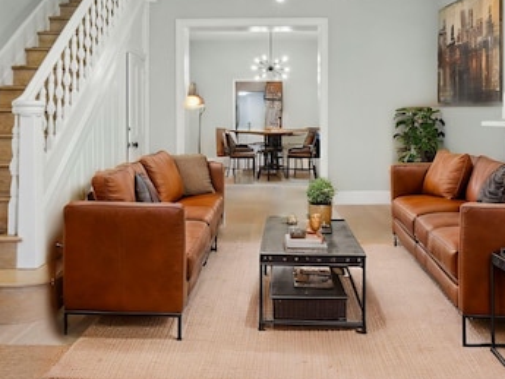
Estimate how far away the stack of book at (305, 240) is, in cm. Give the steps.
Edge pixels: (284, 242), (326, 242)
Actual size ≈ 26.5 cm
Apparent size = 326 - 284 = 42 px
Focal length ≈ 470 px
Depth = focal length * actual size / apparent size = 470 * 26.5 / 42 = 296.5 cm
